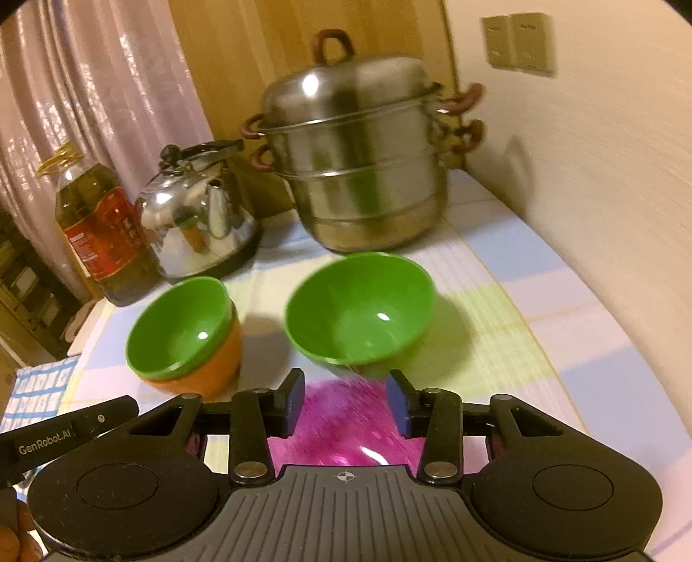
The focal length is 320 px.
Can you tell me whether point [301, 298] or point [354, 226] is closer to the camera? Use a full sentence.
Between point [354, 226] and point [301, 298], the nearer to the camera turns out to be point [301, 298].

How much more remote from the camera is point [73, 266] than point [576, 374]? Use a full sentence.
The offset in depth of point [73, 266] relative to point [576, 374] is 1.301m.

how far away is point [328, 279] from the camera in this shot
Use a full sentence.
The scene depth at point [328, 279] is 0.363m.

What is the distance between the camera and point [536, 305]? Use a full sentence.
Point [536, 305] is at a depth of 0.343m.

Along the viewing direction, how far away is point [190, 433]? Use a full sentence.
The camera sees point [190, 433] at a depth of 0.070m.

